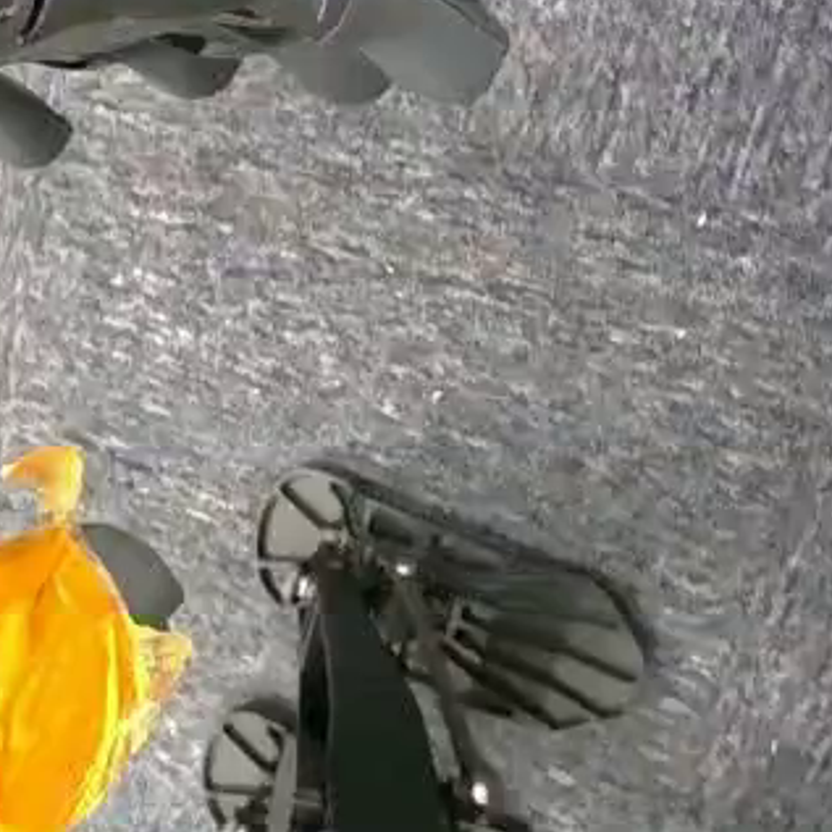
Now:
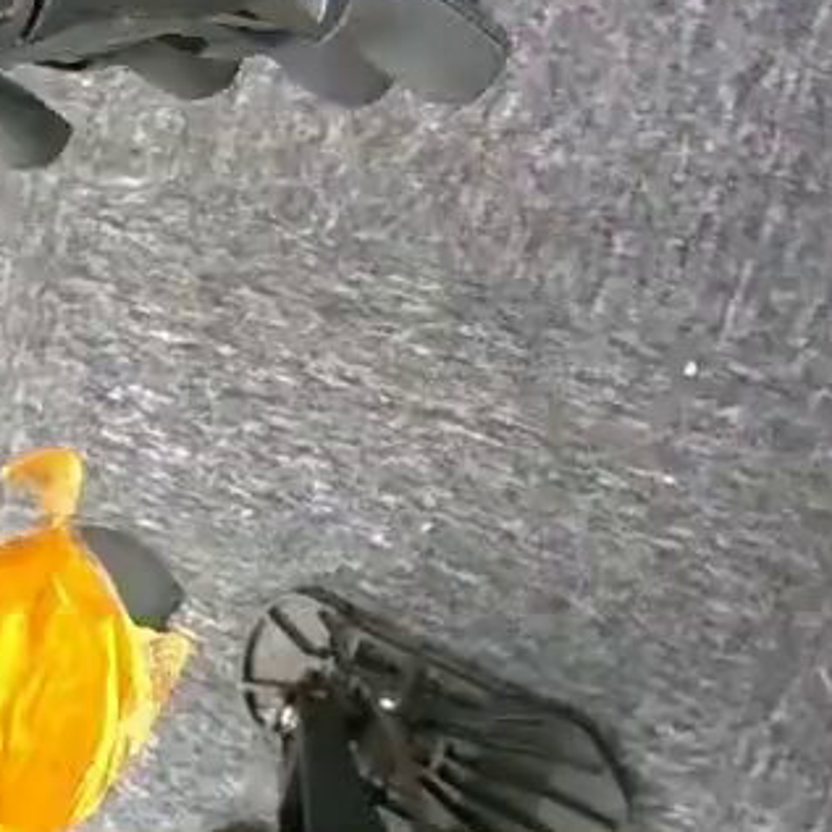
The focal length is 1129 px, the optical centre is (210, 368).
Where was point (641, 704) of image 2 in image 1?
[656, 559]
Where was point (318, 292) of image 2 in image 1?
[319, 163]
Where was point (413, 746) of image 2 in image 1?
[430, 612]
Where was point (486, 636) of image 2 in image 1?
[499, 501]
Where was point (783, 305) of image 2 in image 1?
[795, 148]
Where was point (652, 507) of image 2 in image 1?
[664, 363]
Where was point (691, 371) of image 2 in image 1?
[702, 221]
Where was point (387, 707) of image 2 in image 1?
[403, 574]
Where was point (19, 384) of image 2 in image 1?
[18, 275]
